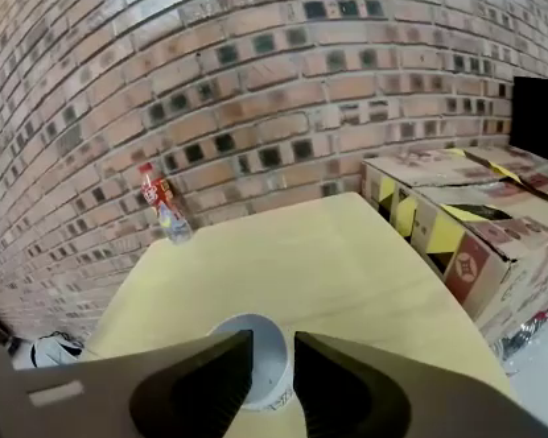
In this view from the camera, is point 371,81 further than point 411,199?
Yes

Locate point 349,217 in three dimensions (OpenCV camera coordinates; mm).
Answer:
(146, -6, 374)

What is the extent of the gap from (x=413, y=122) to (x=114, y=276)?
1.008 m

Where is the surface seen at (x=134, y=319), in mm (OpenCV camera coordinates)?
(-236, 164, 267)

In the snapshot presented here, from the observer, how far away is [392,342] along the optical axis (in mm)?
157

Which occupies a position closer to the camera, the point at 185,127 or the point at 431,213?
the point at 431,213

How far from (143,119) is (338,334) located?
52.4cm

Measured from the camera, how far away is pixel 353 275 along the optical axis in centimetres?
24.9

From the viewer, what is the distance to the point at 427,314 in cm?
16.8

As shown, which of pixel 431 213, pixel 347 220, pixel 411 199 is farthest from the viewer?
pixel 347 220

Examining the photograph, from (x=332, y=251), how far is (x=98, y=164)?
573 mm

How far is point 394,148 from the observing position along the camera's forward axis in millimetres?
421

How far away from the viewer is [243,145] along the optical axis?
0.415 m

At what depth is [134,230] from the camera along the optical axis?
0.498 m

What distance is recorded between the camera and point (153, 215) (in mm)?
481

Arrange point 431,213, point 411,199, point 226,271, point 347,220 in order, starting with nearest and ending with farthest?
point 431,213
point 411,199
point 226,271
point 347,220

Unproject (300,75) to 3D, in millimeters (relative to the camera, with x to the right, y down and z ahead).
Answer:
(50, -283, 352)

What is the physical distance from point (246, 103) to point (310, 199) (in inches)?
10.12

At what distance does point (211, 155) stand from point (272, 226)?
0.204 m

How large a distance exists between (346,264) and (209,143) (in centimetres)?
36.0

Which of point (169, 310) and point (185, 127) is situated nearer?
point (169, 310)

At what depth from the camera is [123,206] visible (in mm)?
462

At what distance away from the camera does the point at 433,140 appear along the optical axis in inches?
16.07
